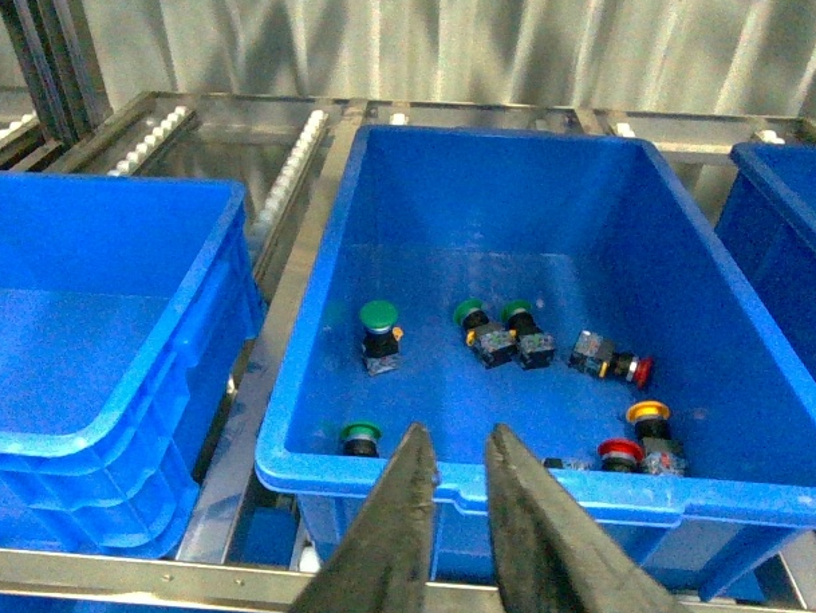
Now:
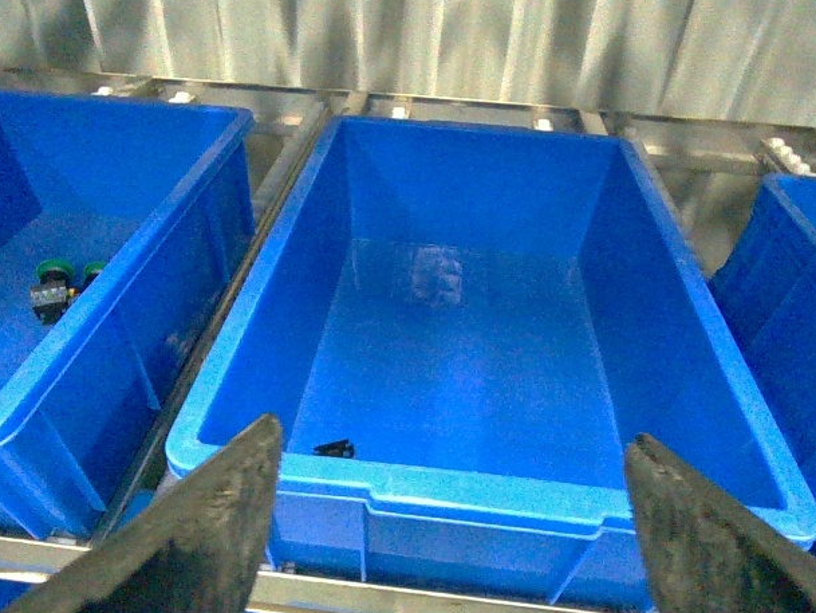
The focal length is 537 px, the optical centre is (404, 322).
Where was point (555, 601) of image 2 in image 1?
hidden
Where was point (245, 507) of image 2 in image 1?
on the gripper
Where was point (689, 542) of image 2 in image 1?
on the gripper
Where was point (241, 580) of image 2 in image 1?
on the gripper
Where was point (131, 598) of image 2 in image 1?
on the gripper
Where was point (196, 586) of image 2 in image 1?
on the gripper
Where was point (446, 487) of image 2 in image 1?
hidden
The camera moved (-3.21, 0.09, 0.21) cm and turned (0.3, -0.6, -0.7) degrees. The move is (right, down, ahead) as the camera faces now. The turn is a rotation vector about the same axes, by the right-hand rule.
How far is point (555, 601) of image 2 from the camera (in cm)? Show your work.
Same point in image 1: hidden, so can't triangulate
Depth by eye ≈ 37.5 cm
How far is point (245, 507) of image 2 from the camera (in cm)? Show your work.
Same point in image 1: it moves with the camera, so can't triangulate
Depth by eye ≈ 8.5 cm
